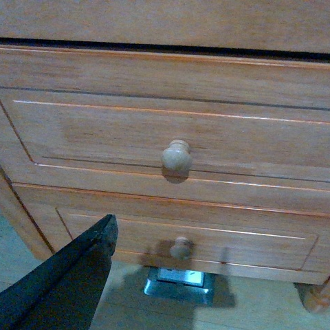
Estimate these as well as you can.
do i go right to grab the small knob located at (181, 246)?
No
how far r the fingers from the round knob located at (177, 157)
11.7 cm
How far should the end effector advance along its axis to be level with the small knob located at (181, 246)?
14.6 cm
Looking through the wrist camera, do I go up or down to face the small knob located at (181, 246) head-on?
Down
